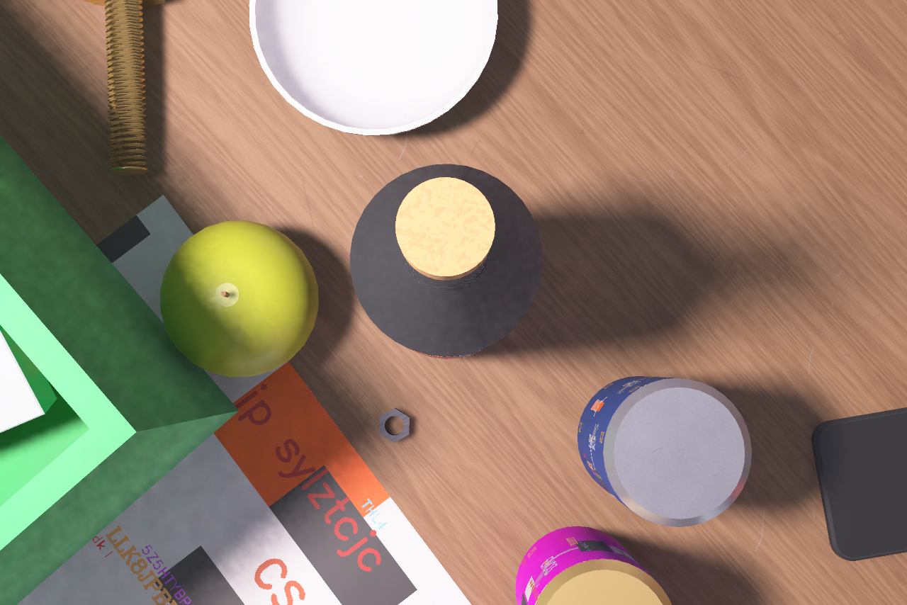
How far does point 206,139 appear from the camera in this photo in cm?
67.8

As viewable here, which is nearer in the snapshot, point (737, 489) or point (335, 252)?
point (737, 489)

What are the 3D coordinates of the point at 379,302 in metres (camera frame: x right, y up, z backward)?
(-0.028, 0.000, -0.471)

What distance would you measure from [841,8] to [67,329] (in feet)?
1.477

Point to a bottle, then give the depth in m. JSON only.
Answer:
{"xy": [446, 253], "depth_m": 0.373}

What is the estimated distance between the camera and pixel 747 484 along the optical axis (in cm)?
66.9

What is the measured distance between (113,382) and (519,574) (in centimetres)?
26.2

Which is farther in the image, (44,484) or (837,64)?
(837,64)

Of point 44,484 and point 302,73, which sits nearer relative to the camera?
point 44,484

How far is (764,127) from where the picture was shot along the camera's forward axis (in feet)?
2.228

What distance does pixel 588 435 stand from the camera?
614 mm

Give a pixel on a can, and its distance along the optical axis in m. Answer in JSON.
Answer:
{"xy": [666, 448], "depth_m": 0.548}

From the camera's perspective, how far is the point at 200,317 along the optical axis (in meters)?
0.601

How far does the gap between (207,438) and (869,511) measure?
35.6 cm

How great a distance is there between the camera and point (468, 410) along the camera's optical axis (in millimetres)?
671

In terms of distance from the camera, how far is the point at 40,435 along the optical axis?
66.6 centimetres

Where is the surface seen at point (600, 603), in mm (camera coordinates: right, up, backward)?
(65, -132, -545)

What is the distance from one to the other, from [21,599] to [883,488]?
46.3 cm

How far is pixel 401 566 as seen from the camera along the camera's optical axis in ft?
2.184
